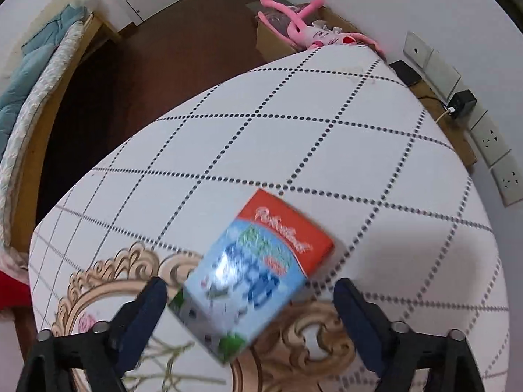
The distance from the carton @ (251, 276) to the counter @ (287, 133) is 0.103 metres.
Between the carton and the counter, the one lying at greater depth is the counter.
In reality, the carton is 0.046 metres wide.
